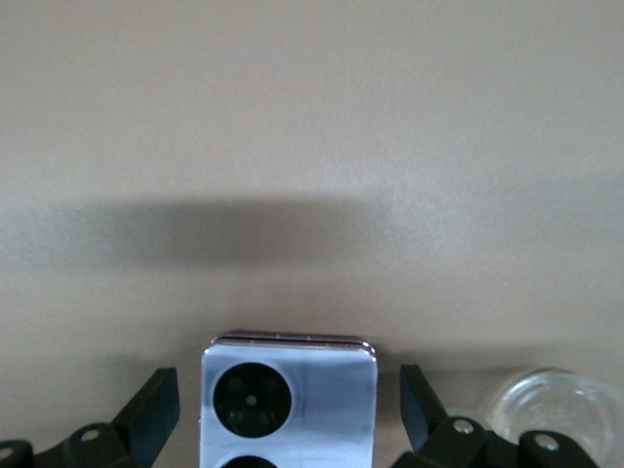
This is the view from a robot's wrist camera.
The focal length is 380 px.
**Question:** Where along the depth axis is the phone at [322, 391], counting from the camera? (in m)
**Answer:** 0.161

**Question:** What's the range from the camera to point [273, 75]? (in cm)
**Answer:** 17.0

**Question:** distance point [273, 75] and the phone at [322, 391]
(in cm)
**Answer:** 14.1

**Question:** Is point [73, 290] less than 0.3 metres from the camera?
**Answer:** Yes

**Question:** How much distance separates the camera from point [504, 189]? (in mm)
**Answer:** 171

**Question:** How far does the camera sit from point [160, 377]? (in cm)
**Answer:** 13.8

